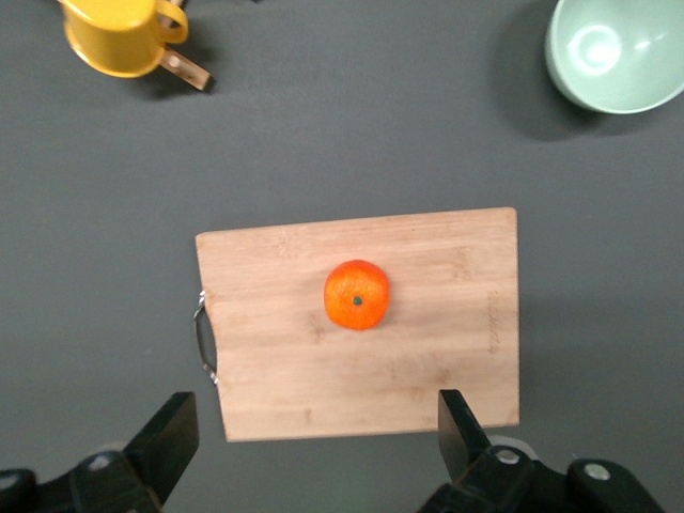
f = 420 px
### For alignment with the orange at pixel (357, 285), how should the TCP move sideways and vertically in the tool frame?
0.021 m right; 0.020 m up

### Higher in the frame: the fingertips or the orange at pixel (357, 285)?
the orange at pixel (357, 285)

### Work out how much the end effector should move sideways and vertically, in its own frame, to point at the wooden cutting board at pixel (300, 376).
0.039 m left; 0.091 m down

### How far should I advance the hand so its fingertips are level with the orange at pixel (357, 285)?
0.219 m

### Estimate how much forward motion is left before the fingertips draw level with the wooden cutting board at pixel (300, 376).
0.285 m

